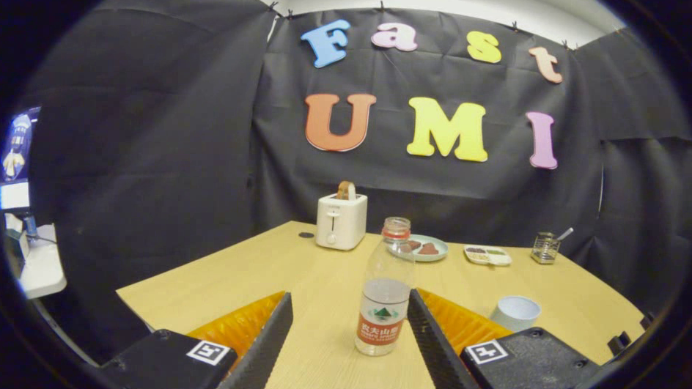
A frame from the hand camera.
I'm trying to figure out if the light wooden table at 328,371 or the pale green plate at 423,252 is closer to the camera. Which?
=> the light wooden table
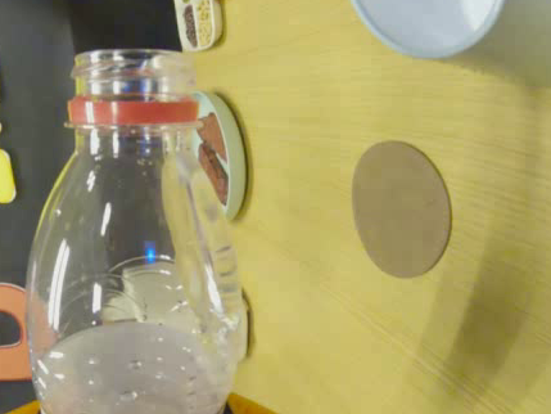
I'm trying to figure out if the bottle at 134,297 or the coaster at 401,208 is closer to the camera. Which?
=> the bottle
